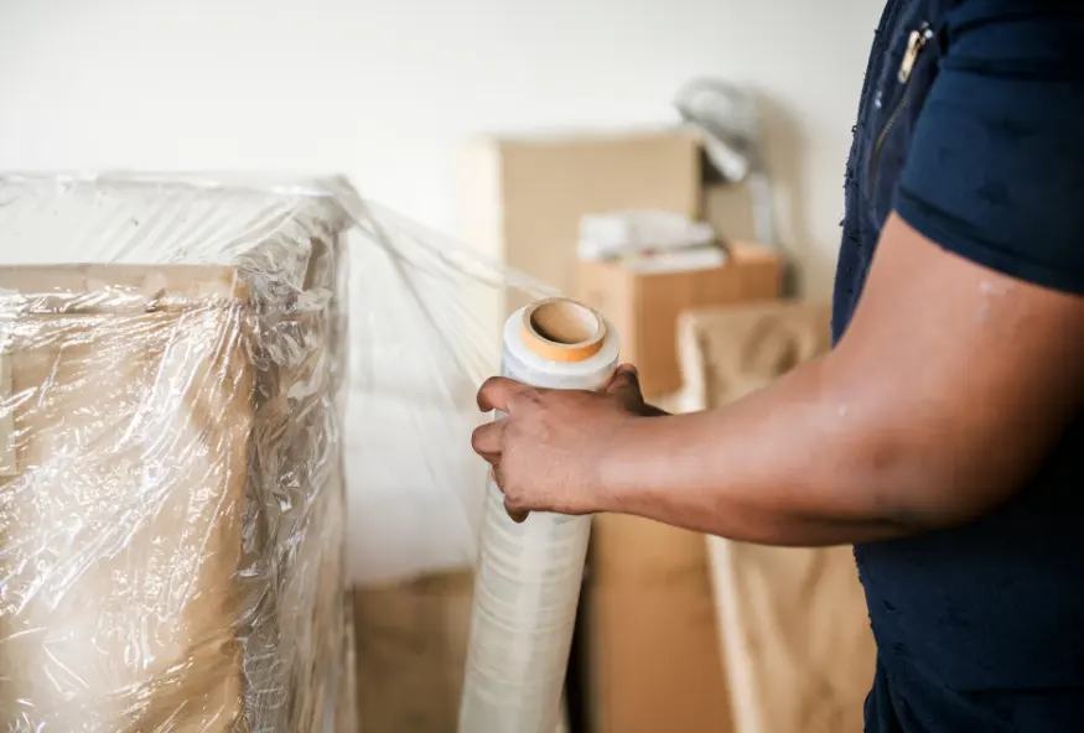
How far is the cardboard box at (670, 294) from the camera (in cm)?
159.5
